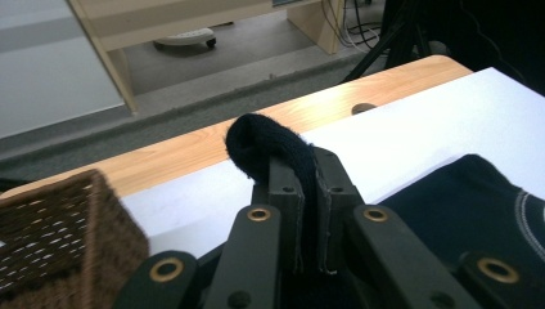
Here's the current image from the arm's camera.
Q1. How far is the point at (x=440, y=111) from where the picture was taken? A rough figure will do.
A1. 43 cm

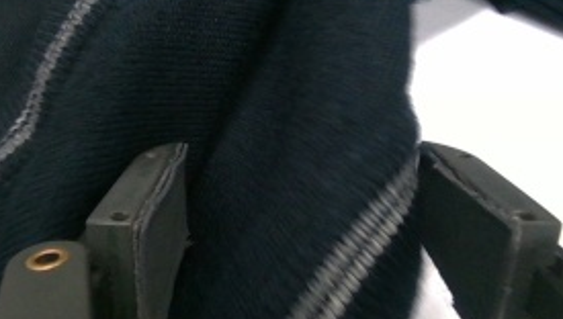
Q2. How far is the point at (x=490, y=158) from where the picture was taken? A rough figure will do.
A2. 14 cm

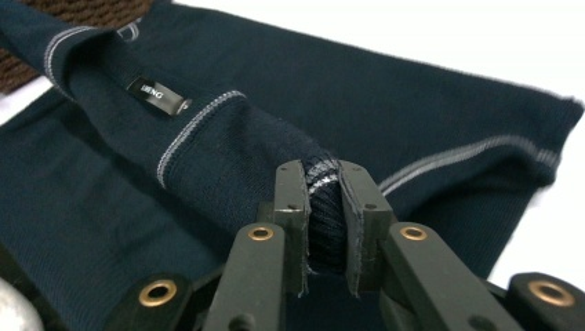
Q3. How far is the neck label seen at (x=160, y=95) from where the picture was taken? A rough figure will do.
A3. 21 cm

